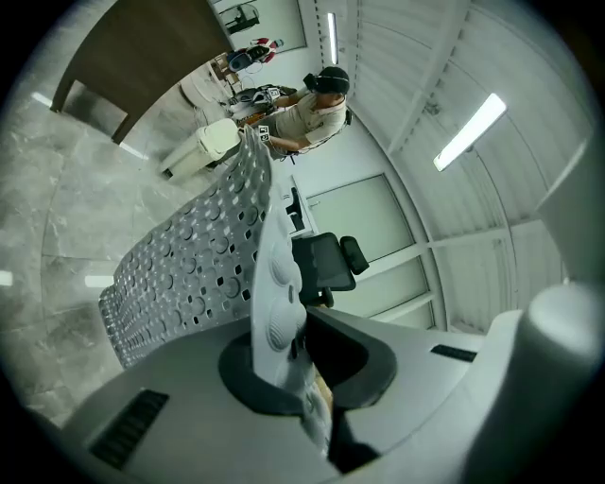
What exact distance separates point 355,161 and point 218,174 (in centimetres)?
245.4

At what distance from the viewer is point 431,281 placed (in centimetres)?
210.7

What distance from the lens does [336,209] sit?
100.01 inches

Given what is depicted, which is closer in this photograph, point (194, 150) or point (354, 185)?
point (194, 150)

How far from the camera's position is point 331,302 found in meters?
0.541

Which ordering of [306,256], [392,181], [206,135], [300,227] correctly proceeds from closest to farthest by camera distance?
[206,135] → [306,256] → [300,227] → [392,181]

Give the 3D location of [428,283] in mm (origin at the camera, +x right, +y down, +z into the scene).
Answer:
(2470, 818, 2164)

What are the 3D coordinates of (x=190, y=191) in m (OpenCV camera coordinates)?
(-0.827, -0.372, 0.886)

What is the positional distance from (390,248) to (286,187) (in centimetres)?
212.2

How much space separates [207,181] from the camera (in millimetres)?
1127

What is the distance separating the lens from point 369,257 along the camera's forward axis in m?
2.421

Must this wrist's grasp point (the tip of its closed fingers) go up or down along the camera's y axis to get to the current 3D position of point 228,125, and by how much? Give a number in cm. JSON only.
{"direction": "up", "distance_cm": 77.5}

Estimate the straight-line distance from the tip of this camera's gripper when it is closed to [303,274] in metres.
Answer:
0.860

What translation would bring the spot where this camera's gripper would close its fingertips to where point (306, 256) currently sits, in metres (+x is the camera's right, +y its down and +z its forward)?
(0.035, 0.062, 0.924)

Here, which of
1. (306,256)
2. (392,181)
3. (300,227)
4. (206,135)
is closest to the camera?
(206,135)

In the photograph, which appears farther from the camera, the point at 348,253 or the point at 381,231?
the point at 381,231

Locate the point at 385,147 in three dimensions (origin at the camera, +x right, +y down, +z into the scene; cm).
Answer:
(167.0, -184.6, 229.9)

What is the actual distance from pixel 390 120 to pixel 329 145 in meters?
1.297

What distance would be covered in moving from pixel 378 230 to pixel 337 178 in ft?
4.089

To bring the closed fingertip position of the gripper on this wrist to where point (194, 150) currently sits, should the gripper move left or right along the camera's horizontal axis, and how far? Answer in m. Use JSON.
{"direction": "left", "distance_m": 0.597}

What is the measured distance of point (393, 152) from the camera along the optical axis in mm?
2205

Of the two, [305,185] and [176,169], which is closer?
[176,169]

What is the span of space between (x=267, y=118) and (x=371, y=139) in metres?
2.548

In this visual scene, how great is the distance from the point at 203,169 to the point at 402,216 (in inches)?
123.66

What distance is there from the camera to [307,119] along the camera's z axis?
3.088 ft

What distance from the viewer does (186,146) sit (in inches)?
23.15

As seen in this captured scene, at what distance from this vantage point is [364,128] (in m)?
2.537
